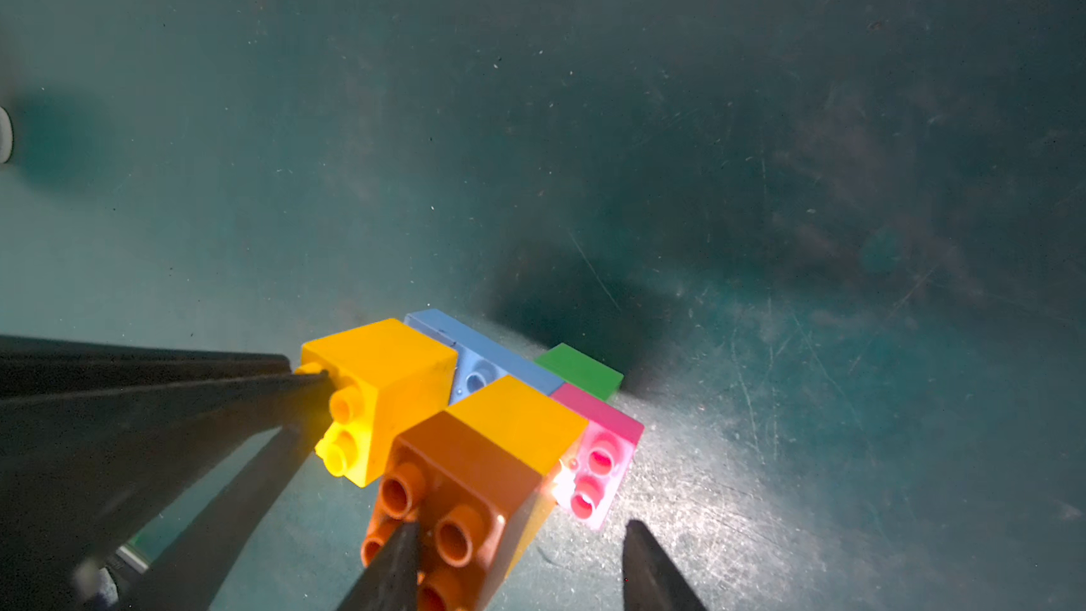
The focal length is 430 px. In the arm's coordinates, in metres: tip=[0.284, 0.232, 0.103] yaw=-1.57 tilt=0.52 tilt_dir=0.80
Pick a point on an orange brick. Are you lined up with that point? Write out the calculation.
Orange brick: at (465, 481)
Going straight down, the gripper lands at: (510, 551)
Error right in the picture ≈ -0.006 m
Error up in the picture ≈ 0.018 m
Picture right, in the arm's axes = (cos(yaw), sin(yaw)) = (cos(-1.57), sin(-1.57)) = (0.001, -1.000)
Picture up, in the arm's axes = (-sin(yaw), cos(yaw)) = (1.000, 0.001)
Move = error right × picture right + error up × picture up = -0.006 × (0.001, -1.000) + 0.018 × (1.000, 0.001) = (0.018, 0.006) m
New position = tip + move = (0.284, 0.232) + (0.018, 0.006) = (0.302, 0.238) m
Length of the move = √(0.018² + 0.006²) = 0.019 m
Lined up (within 0.02 m)? 0.019 < 0.02, so yes
